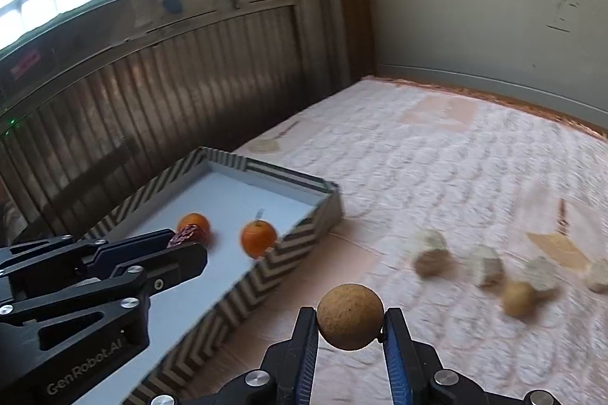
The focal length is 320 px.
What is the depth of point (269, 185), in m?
0.333
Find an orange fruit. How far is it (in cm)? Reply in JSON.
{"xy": [192, 219], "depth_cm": 27.3}
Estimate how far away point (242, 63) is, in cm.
50.7
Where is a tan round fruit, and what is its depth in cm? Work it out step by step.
Location: (351, 312)
Edges: (317, 317), (383, 317)
Span in pixels = 383 - 317 = 66 px
Physical span ≈ 2.4 cm
Distance from the camera = focal length * physical span / span in pixels = 320 * 2.4 / 66 = 11.6 cm
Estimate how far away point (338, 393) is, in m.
0.177
